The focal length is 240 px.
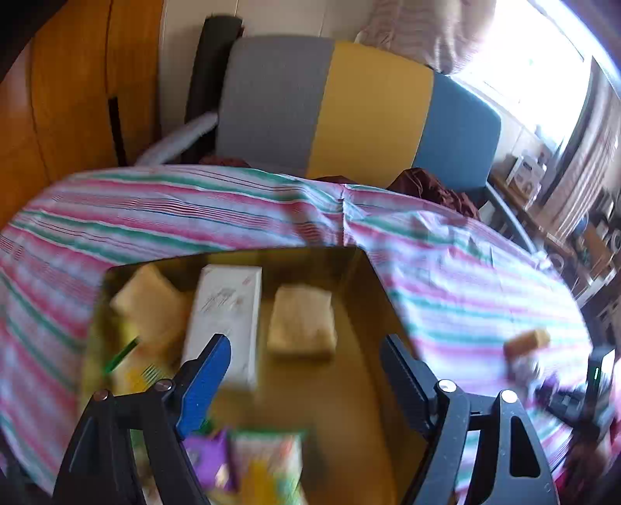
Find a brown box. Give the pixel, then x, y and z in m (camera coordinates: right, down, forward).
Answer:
[373,295], at (0.065, 0.024, 0.222)

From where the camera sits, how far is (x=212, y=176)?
0.361 m

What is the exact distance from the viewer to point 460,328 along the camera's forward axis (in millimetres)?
258

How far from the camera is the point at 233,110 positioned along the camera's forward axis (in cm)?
70.3

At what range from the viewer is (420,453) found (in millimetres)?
142

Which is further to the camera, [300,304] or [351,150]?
[351,150]

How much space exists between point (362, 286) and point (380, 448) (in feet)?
0.526

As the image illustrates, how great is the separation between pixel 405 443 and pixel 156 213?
421 mm

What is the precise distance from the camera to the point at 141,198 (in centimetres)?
32.1

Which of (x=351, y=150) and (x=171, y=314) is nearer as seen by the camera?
(x=171, y=314)

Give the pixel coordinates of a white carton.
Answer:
(225, 311)

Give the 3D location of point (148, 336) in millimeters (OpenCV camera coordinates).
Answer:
(-127, 53, 157)

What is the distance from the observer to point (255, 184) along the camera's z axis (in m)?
0.365

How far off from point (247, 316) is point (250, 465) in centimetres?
11.1

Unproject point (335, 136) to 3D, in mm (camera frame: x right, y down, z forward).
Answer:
(107, -468, 734)

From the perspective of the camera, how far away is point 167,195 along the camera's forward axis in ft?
1.086

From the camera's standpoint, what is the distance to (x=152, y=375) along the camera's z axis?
151mm

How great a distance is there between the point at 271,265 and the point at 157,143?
1.951 feet

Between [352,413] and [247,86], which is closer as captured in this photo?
[352,413]
